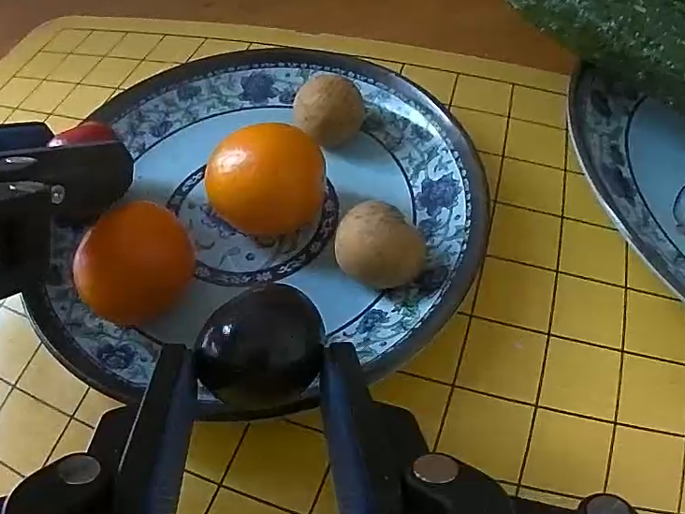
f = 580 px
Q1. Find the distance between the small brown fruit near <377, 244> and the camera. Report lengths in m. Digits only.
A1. 0.146

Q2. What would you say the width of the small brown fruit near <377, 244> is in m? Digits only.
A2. 0.024

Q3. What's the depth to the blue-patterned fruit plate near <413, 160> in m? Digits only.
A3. 0.186

